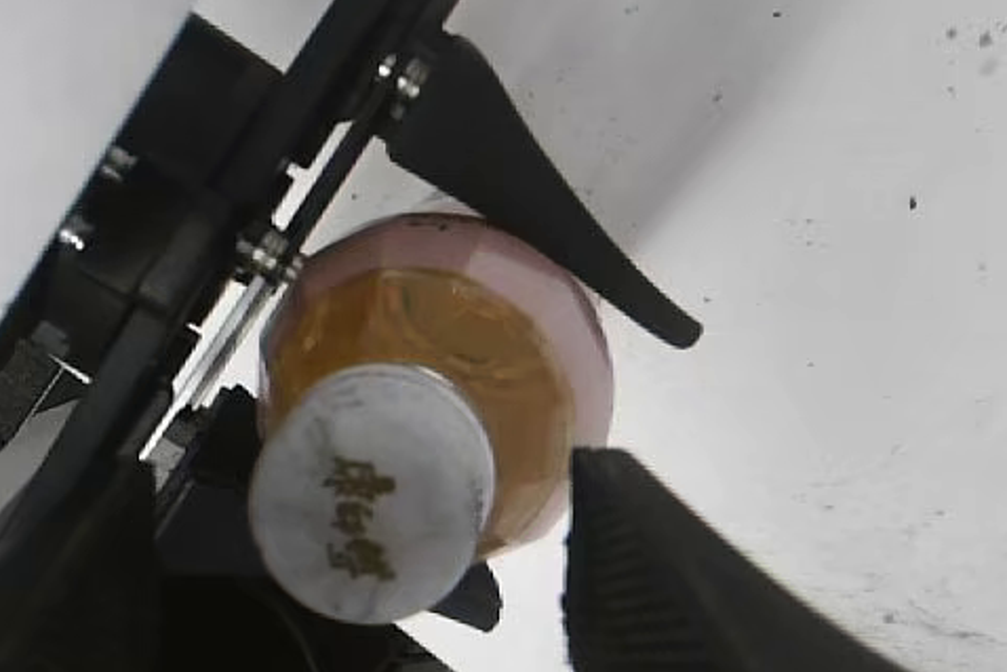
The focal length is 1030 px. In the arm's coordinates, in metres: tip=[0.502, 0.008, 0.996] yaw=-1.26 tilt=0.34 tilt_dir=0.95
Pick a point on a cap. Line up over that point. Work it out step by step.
Cap: at (369, 496)
Spot straight below the gripper: (376, 507)
Offset right in the image ≈ -0.001 m
Offset up in the image ≈ 0.001 m
Image right, in the arm's axes = (cos(yaw), sin(yaw)) = (cos(-1.26), sin(-1.26)) = (0.306, -0.952)
Image up, in the arm's axes = (-sin(yaw), cos(yaw)) = (0.952, 0.306)
Move = offset right × image right + offset up × image up = -0.001 × (0.306, -0.952) + 0.001 × (0.952, 0.306) = (0.001, 0.001) m
Goal = tip + move = (0.502, 0.008) + (0.001, 0.001) = (0.503, 0.009) m
Distance to move = √(0.001² + 0.001²) = 0.001 m
Lined up before moving (within 0.02 m)? 0.001 < 0.02, so yes
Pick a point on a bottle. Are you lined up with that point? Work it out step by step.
Bottle: at (453, 344)
Spot straight below the gripper: (376, 507)
Offset right in the image ≈ 0.006 m
Offset up in the image ≈ 0.014 m
Image right, in the arm's axes = (cos(yaw), sin(yaw)) = (cos(-1.26), sin(-1.26)) = (0.306, -0.952)
Image up, in the arm's axes = (-sin(yaw), cos(yaw)) = (0.952, 0.306)
Move = offset right × image right + offset up × image up = 0.006 × (0.306, -0.952) + 0.014 × (0.952, 0.306) = (0.015, -0.001) m
Goal = tip + move = (0.502, 0.008) + (0.015, -0.001) = (0.517, 0.007) m
Distance to move = √(0.015² + (-0.001)²) = 0.015 m
Lined up (within 0.02 m)? 0.015 < 0.02, so yes
